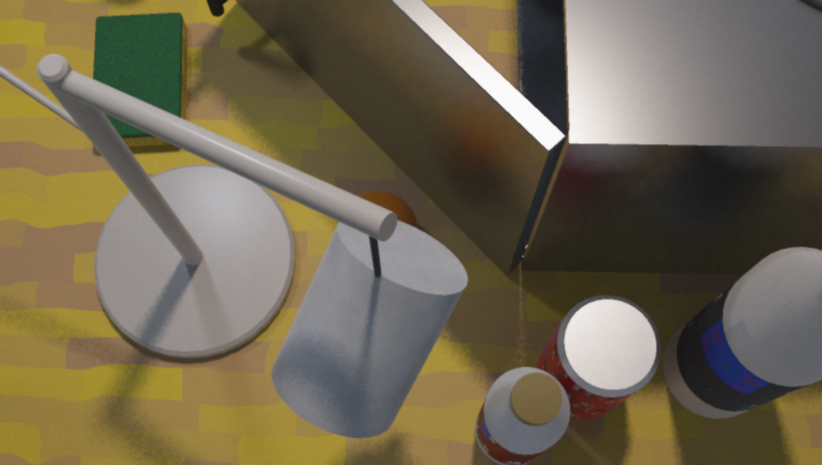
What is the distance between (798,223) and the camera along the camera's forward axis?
64.0cm

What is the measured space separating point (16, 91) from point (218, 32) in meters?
0.173

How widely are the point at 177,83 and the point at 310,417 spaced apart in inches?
15.28

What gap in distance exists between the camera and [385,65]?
2.084 feet

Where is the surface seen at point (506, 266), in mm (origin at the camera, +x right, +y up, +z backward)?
(72, -26, -738)

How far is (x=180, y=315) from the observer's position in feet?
2.414

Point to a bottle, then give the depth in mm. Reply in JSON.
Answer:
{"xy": [521, 417], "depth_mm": 569}

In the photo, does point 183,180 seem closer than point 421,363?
No

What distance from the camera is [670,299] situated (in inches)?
29.63

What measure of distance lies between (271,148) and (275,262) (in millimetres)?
101

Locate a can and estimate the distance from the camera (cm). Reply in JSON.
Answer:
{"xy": [602, 354], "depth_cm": 61.6}

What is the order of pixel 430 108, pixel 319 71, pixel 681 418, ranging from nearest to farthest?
pixel 430 108 → pixel 681 418 → pixel 319 71

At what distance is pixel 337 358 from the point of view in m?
0.475

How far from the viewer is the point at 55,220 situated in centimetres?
77.4

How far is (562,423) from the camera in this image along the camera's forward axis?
1.987 ft

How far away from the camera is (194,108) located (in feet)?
2.638

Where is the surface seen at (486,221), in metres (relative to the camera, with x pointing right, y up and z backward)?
(0.054, 0.008, -0.698)

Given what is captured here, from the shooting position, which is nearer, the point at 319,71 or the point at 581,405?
the point at 581,405

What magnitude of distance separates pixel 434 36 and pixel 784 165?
20.8 centimetres
